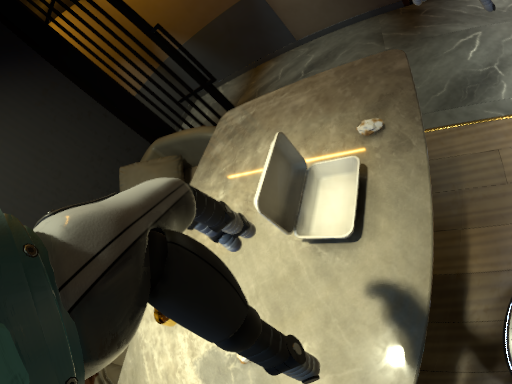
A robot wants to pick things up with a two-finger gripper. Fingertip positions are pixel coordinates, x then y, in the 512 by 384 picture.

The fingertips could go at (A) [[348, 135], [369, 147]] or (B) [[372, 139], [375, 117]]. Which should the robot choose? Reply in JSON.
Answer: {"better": "B", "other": "misses"}

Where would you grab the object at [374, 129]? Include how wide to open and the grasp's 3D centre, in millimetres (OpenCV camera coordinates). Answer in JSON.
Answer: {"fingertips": [[362, 119], [374, 139]], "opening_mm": 79, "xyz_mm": [258, -146, 556]}

